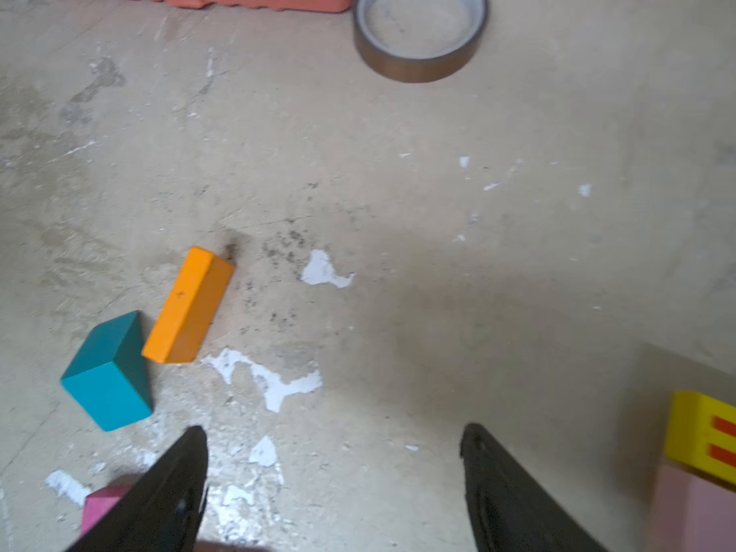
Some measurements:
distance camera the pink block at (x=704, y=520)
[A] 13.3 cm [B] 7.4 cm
[A]
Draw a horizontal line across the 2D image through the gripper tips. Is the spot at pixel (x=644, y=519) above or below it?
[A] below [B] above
[A]
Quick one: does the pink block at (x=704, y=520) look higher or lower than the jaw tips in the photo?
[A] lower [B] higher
[A]
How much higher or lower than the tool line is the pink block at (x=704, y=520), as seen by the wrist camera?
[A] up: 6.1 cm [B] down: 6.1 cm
[B]
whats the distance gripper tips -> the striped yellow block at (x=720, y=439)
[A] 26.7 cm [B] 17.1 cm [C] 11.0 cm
[B]
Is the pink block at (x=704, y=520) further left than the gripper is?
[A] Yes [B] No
[B]
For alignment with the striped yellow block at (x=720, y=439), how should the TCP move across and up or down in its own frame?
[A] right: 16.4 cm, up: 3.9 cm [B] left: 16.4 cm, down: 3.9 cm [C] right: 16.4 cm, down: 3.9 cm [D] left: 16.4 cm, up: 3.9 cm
[C]
